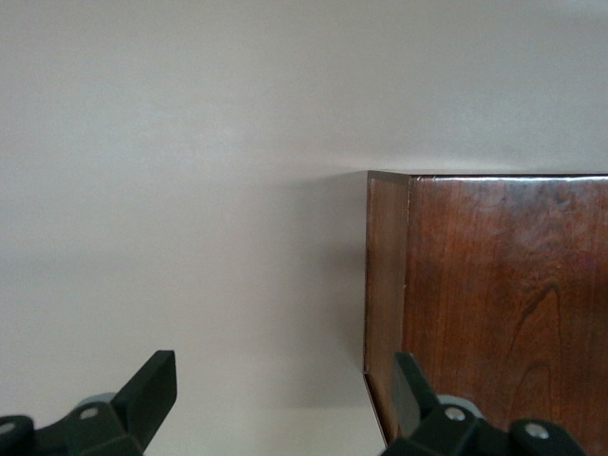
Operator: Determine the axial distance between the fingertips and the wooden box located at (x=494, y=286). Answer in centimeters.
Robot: 21.8 centimeters.
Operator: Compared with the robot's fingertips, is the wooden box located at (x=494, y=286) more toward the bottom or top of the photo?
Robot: Top.
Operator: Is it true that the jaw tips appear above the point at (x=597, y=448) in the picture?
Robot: Yes.
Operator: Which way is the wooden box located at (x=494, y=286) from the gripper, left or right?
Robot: Right.
